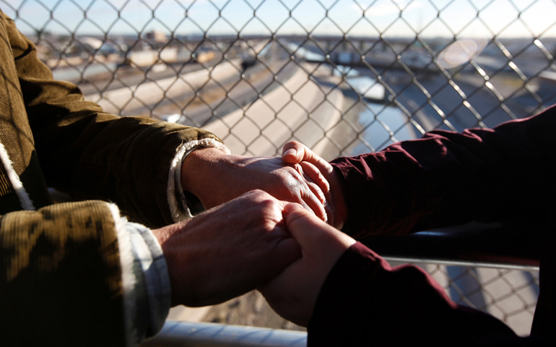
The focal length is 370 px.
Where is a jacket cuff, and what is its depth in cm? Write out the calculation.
Pixel: (175, 180)
Endpoints: (174, 222), (198, 139)
Span in the image = √((198 − 174)² + (222 − 139)²) = 86 px
Physical span ≈ 12.0 cm
Distance = focal length × physical span / span in the image = 370 × 12.0 / 86 = 51.6 cm
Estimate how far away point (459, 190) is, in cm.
55.4
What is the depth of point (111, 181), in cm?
53.6
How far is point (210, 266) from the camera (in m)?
0.328
